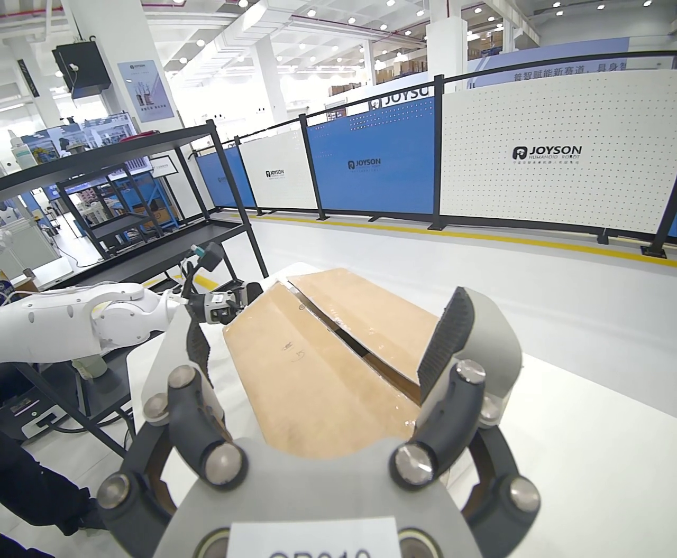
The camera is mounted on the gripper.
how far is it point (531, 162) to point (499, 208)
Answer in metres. Around 0.40 meters
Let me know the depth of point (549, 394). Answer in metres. Around 0.36 meters
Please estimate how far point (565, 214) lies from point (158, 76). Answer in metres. Around 4.08 meters
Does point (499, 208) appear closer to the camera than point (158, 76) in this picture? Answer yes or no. Yes
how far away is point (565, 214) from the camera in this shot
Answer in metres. Around 1.70 meters
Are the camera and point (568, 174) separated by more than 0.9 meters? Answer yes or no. Yes
